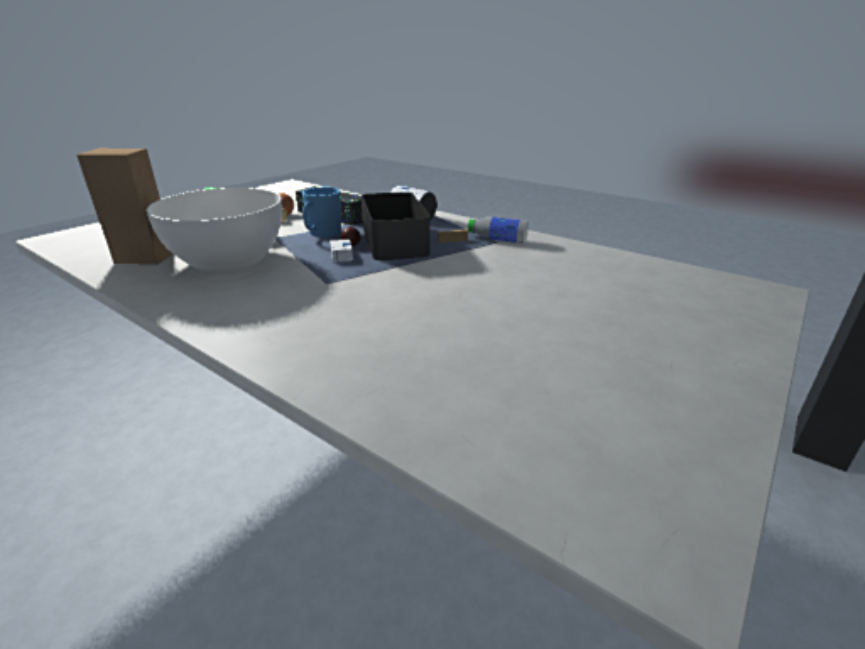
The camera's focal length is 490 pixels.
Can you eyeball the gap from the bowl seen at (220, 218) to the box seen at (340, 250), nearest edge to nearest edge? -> about 103 millimetres
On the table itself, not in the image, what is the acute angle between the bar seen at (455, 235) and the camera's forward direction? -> about 77 degrees
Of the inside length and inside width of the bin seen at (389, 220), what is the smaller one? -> about 115 millimetres
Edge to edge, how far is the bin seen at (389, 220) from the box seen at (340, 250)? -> about 41 millimetres
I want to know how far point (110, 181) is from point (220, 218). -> about 252 millimetres
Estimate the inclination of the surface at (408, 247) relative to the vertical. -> about 0 degrees
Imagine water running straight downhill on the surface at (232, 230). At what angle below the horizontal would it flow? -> about 83 degrees
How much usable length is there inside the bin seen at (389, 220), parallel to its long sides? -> about 218 millimetres
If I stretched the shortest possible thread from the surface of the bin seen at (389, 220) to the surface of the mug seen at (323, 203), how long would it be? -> about 47 millimetres
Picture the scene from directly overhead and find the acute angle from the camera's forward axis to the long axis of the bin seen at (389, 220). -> about 13 degrees
